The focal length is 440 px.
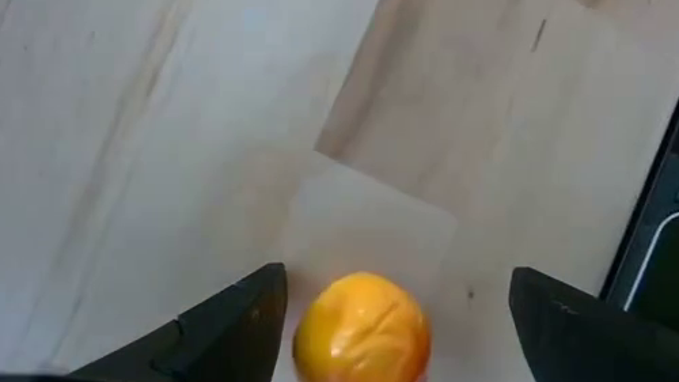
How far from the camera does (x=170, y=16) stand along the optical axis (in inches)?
3.96

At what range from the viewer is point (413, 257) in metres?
0.112

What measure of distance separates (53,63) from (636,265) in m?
0.153

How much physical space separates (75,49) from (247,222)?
2.05 inches

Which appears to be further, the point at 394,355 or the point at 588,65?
the point at 588,65

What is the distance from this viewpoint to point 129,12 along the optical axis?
9.9cm

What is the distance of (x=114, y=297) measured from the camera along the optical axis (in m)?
0.100

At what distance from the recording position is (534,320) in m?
0.090

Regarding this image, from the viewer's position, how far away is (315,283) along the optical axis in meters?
0.108

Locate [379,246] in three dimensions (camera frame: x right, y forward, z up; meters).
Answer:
(0.010, 0.111, -0.014)

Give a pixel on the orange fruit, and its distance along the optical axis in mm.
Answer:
(363, 344), 87 mm

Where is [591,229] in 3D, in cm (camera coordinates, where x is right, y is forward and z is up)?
(7.2, 12.1, -1.1)

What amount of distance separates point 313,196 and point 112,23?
58 millimetres

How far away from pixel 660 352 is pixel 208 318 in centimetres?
7.1

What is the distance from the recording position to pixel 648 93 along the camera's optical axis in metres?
0.123

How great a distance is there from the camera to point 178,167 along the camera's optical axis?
4.02 inches

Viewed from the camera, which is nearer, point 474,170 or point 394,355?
point 394,355
